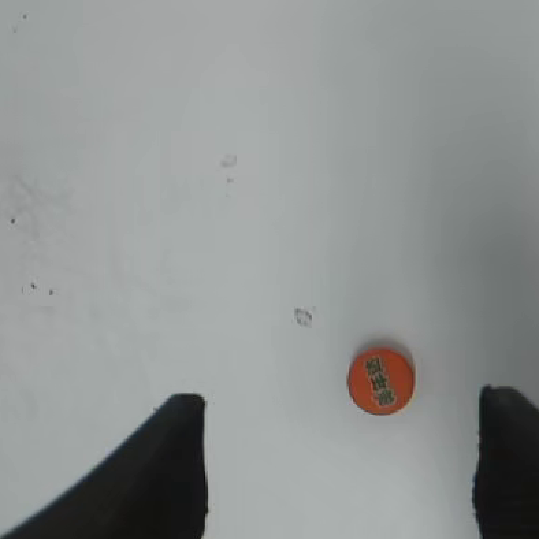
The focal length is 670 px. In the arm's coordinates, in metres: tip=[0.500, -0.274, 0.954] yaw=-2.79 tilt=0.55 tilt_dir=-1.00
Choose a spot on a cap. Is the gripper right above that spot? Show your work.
Cap: at (380, 379)
Going straight down, the gripper lands at: (386, 406)
Offset right in the picture ≈ -0.001 m
Offset up in the picture ≈ 0.011 m
Picture right, in the arm's axes = (cos(yaw), sin(yaw)) = (cos(-2.79), sin(-2.79)) = (-0.939, -0.344)
Picture up, in the arm's axes = (-sin(yaw), cos(yaw)) = (0.344, -0.939)
Move = offset right · picture right + offset up · picture up = -0.001 · (-0.939, -0.344) + 0.011 · (0.344, -0.939) = (0.005, -0.010) m
New position = tip + move = (0.500, -0.274) + (0.005, -0.010) = (0.505, -0.284) m
Distance to move = √(0.005² + (-0.010)²) = 0.011 m
Lined up (within 0.02 m)? 0.011 < 0.02, so yes
